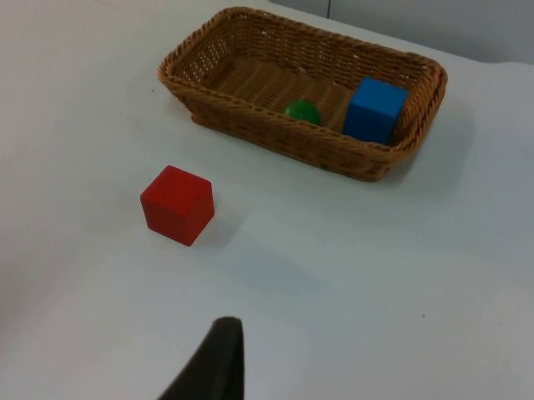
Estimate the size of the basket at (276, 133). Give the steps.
Physical span: about 29.6 cm
Edge pixels: (173, 50), (428, 129)
Span in pixels = sqrt((428 - 173)^2 + (129 - 50)^2) = 267 px
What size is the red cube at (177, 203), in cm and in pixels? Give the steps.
Physical span: about 7.1 cm
Edge pixels: (145, 189), (210, 219)
Span in pixels = sqrt((210 - 145)^2 + (219 - 189)^2) = 72 px
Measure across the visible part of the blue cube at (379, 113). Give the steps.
Physical span: about 5.1 cm
Edge pixels: (350, 102), (397, 120)
Span in pixels = sqrt((397 - 350)^2 + (120 - 102)^2) = 50 px
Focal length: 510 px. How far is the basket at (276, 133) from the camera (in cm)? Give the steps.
Distance = focal length * physical span / span in pixels = 510 * 29.6 / 267 = 56.5 cm
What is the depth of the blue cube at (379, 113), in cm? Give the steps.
Distance = focal length * physical span / span in pixels = 510 * 5.1 / 50 = 52.0 cm
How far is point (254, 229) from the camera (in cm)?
49.8
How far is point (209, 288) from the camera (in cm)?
45.3
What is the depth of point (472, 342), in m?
0.42
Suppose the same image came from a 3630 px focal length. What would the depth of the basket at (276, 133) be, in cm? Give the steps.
Distance = focal length * physical span / span in pixels = 3630 * 29.6 / 267 = 402.4 cm
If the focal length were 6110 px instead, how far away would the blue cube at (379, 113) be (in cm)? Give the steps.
Distance = focal length * physical span / span in pixels = 6110 * 5.1 / 50 = 623.2 cm
